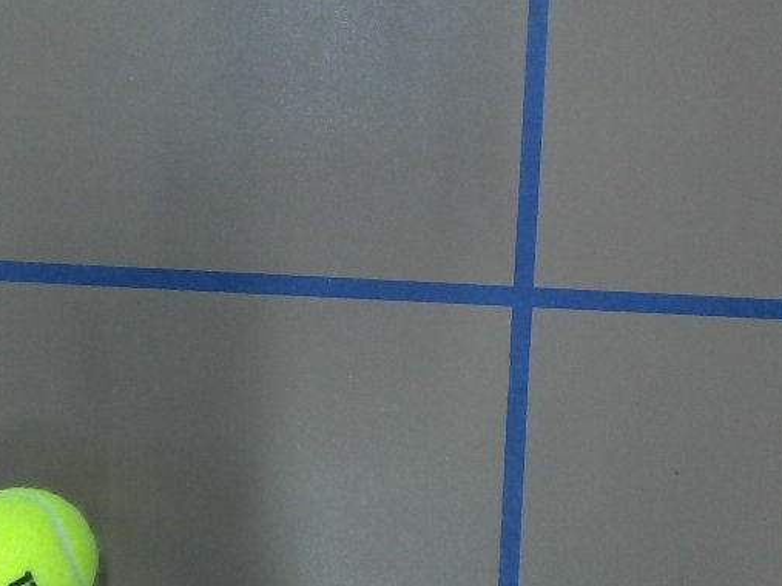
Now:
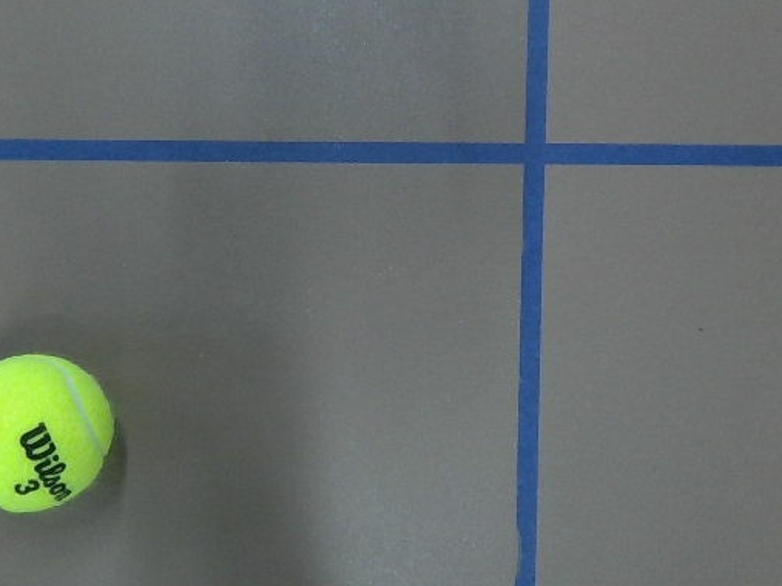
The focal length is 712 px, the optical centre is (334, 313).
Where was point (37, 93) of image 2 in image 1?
[33, 216]
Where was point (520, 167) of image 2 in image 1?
[508, 309]
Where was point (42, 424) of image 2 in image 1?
[28, 573]
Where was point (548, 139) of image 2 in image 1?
[536, 283]
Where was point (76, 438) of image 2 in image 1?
[62, 584]
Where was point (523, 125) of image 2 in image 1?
[512, 269]
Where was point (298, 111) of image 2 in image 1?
[293, 246]
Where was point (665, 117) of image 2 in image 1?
[649, 267]
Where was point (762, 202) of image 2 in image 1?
[739, 352]
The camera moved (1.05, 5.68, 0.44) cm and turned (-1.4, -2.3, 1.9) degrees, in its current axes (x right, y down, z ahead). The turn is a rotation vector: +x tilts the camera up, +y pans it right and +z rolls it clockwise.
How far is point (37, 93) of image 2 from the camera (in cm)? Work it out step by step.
Match in image 1: (33, 216)
Lens distortion: small
With the camera's turn undone = (33, 216) rotated by (1.4, 2.3, -1.9) degrees = (62, 209)
Shift in y = 209 - 93 = 116 px
Pixels from centre = 209 - 313 = -104 px
Depth = (focal length × move down - pixels from centre × move ahead) / shift = (712 × 5.68 - (-104) × 0.44) / 116 = (4044.16 - (-45.76)) / 116 = 4089.92 / 116 = 35.3 cm
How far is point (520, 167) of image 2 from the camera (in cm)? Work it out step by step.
Match in image 1: (508, 309)
Lens distortion: small
With the camera's turn undone = (508, 309) rotated by (1.4, 2.3, -1.9) degrees = (538, 285)
Shift in y = 285 - 167 = 118 px
Pixels from centre = 285 - 313 = -28 px
Depth = (focal length × move down - pixels from centre × move ahead) / shift = (712 × 5.68 - (-28) × 0.44) / 118 = (4044.16 - (-12.32)) / 118 = 4056.48 / 118 = 34.4 cm
